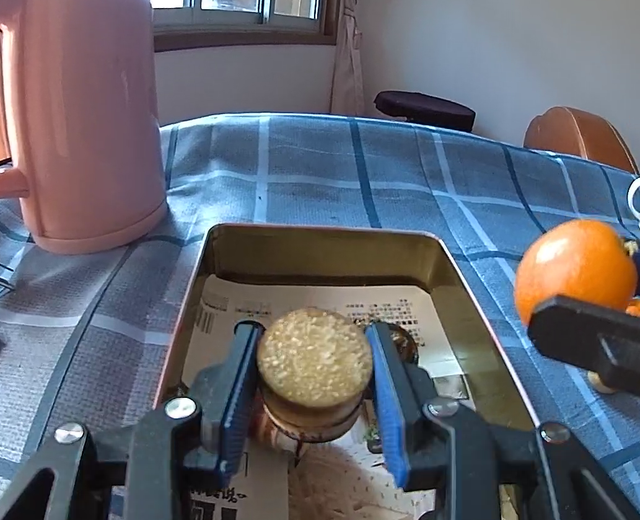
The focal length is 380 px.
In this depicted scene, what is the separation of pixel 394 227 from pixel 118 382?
261 mm

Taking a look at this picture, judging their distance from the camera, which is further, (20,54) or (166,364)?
(20,54)

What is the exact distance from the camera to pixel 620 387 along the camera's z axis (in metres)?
0.07

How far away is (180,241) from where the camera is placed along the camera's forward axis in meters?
0.29

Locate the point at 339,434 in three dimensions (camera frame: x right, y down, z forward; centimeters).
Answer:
(0.6, 5.5, 11.1)

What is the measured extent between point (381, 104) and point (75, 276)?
203.6 cm

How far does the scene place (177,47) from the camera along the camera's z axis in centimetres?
107.3

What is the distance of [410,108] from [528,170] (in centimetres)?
164.9

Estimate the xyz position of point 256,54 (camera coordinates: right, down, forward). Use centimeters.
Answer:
(-28.1, -90.7, 148.5)

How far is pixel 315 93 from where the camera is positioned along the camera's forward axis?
2.13 meters

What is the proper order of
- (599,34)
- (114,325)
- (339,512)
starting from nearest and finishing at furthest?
(339,512)
(114,325)
(599,34)

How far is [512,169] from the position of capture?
43.2cm

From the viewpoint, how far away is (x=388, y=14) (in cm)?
213.4

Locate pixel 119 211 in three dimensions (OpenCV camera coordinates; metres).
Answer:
(-0.157, -0.037, 0.266)

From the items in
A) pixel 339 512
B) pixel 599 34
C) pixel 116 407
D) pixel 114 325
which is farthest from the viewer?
pixel 599 34

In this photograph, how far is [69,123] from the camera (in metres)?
0.21

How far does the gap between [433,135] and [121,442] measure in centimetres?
44.8

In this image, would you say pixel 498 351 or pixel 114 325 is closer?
pixel 498 351

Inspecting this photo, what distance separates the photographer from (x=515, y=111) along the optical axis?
83.67 inches

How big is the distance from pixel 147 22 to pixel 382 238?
0.813 feet

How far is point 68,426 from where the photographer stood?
0.07 meters

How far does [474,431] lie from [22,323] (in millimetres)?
250

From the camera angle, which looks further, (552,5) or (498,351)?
(552,5)
